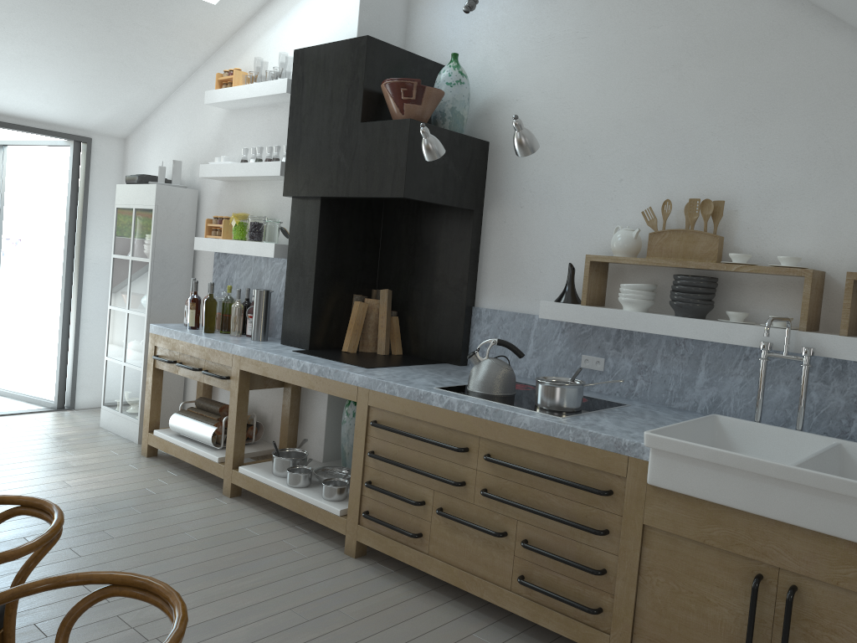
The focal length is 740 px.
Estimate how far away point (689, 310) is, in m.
3.533
